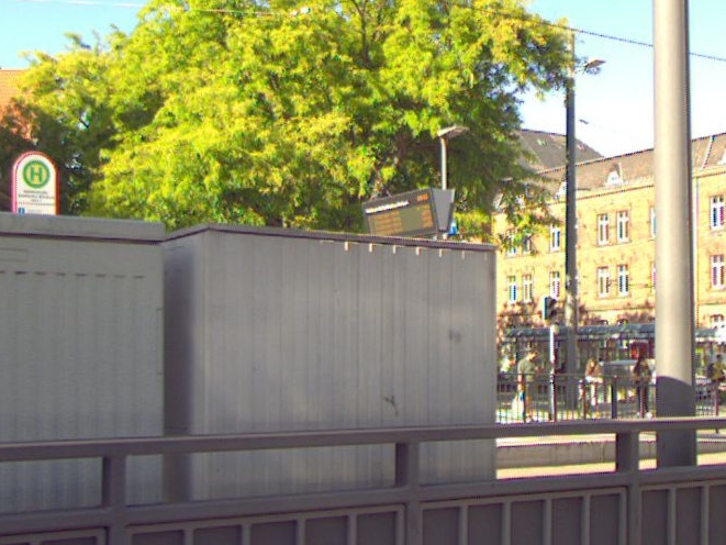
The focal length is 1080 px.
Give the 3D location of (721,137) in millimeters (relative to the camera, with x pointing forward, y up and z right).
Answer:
(73485, 8417, 23501)

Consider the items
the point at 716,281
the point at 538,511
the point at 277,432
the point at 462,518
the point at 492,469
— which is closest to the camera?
the point at 277,432

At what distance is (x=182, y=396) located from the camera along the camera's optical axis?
7.77 ft

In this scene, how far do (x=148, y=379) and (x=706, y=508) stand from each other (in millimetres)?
9039

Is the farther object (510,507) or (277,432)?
(510,507)

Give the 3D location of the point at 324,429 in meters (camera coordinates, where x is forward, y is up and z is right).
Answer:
(2.42, -0.34, -0.09)

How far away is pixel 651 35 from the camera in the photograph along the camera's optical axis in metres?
3.18

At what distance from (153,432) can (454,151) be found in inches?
1104

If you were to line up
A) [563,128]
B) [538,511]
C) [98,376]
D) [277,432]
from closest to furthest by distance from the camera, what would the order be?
[98,376] → [277,432] → [538,511] → [563,128]

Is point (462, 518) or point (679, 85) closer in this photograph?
point (679, 85)

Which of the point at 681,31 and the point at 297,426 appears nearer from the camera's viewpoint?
the point at 297,426

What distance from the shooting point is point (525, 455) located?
1478 centimetres

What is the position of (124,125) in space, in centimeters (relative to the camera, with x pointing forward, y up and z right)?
(3158, 412, -702)

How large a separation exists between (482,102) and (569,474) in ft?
56.2

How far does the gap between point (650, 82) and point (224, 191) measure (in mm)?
23798

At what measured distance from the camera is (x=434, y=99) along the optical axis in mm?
28278

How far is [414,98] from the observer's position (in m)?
28.3

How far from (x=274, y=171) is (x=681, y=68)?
2231cm

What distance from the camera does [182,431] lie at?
2.35 metres

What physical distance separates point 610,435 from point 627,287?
78677 mm

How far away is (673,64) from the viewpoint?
316cm

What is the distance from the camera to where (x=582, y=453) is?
15383 millimetres

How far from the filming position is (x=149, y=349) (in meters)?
2.26
